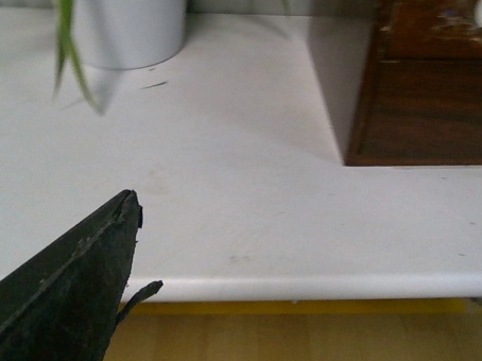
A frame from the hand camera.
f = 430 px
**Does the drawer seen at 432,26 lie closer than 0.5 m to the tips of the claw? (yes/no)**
Yes.

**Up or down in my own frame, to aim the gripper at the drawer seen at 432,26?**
Down.

